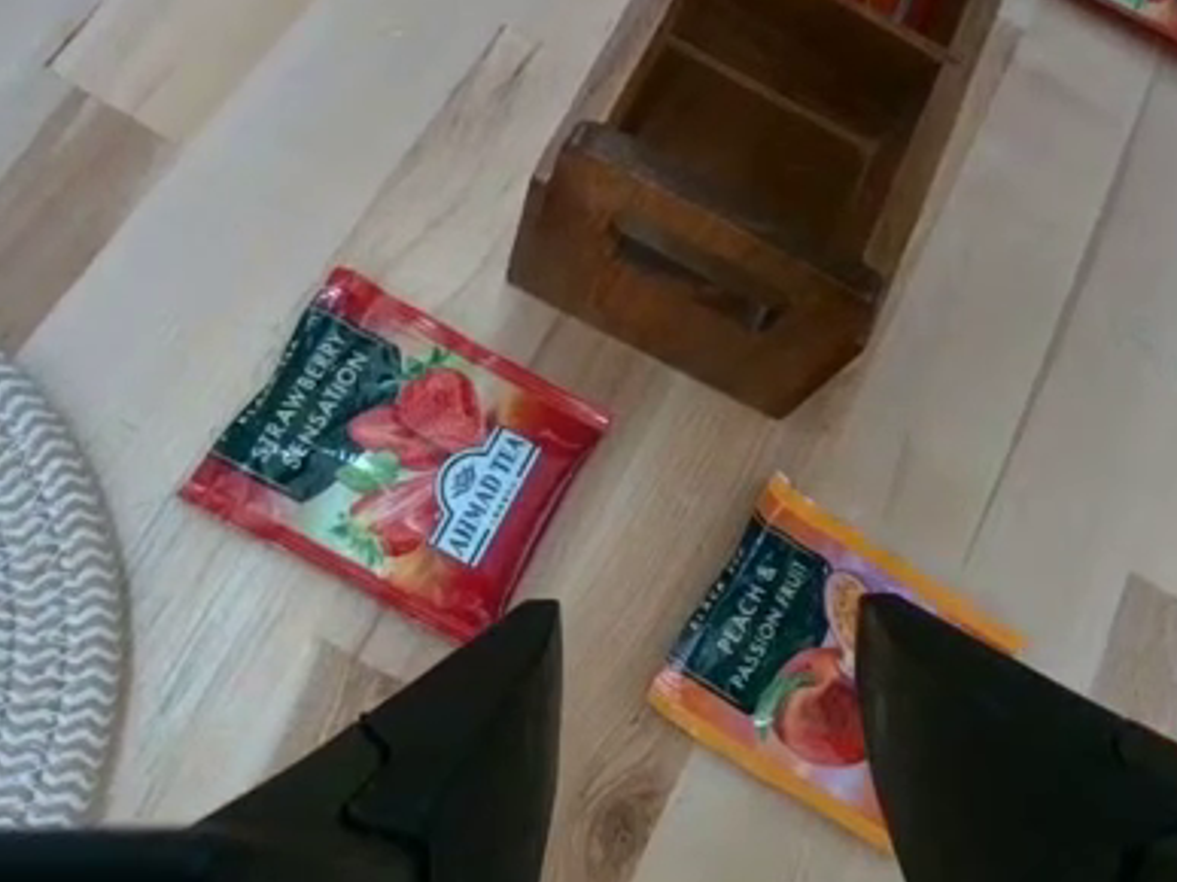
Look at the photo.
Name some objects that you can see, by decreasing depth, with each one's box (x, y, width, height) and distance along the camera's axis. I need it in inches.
orange tea packet: [648, 474, 374, 375], 9.0 in
red tea packet: [182, 268, 426, 374], 8.8 in

